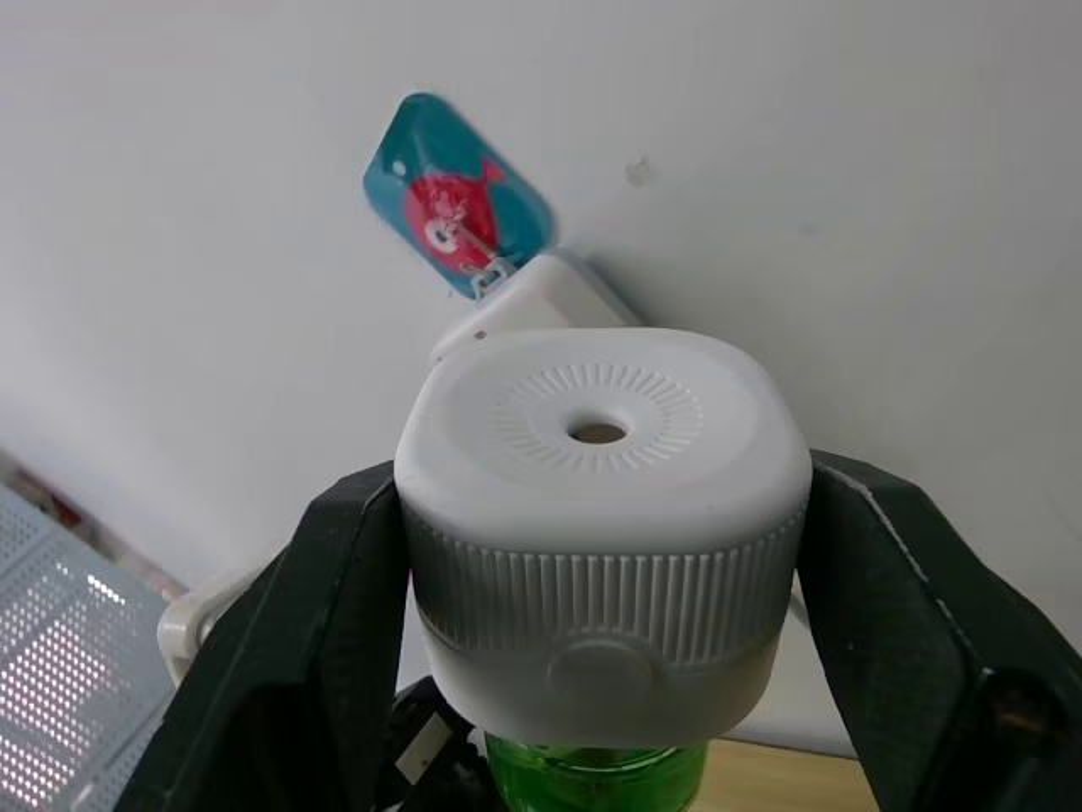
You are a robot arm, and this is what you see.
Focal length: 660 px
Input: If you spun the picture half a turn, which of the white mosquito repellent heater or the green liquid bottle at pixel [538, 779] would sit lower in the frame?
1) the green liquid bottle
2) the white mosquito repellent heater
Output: 2
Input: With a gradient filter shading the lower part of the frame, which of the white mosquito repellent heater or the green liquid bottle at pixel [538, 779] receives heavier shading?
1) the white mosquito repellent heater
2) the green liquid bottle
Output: 2
